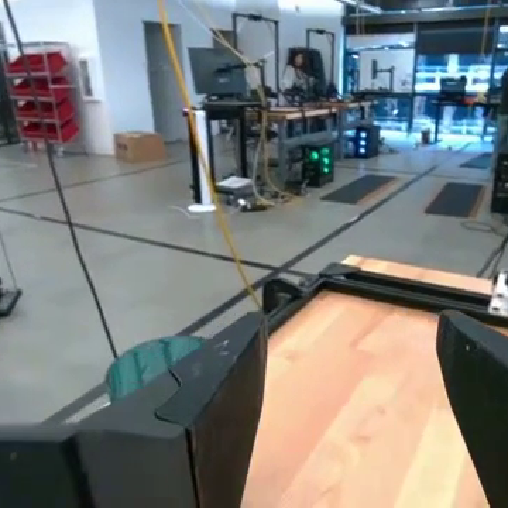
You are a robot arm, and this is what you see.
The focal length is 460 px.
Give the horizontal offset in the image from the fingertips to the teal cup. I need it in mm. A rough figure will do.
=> Estimate: 139 millimeters to the left.
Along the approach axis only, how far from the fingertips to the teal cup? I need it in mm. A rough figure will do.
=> Around 219 millimeters to go.
